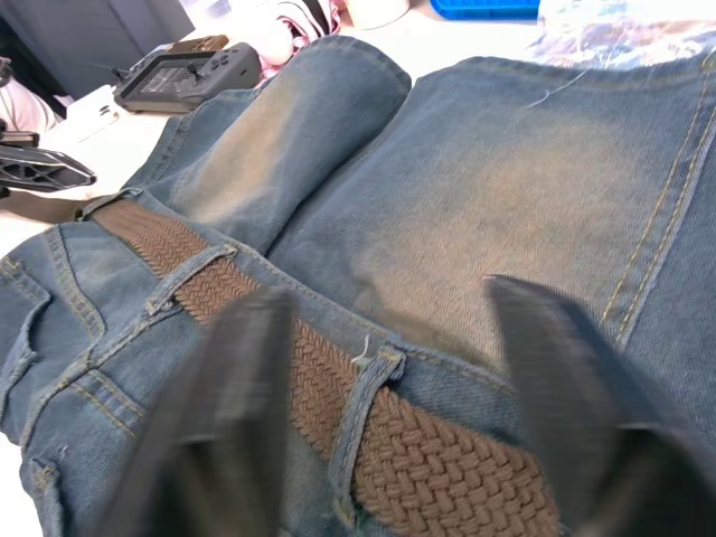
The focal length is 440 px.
Q1. At what distance from the camera does the denim shorts at 470,212 appear (millimeters)?
A1. ~195 mm.

Q2. How far is the braided belt at 337,393 away from the point at 74,453 (millimeters)?
A2. ~101 mm.

Q3. Which of these two is further from the camera: the braided belt at 337,393, the point at 498,118?
A3. The point at 498,118.

Q4. distance camera the point at 302,16
Answer in millimeters.
A4. ~448 mm.

Q5. How far away does the point at 74,453 sit from the point where this was shot (millimeters)?
A5. ~156 mm.

Q6. Estimate the distance between the camera and the point at 467,255. Answer in millimeters.
A6. ~180 mm.

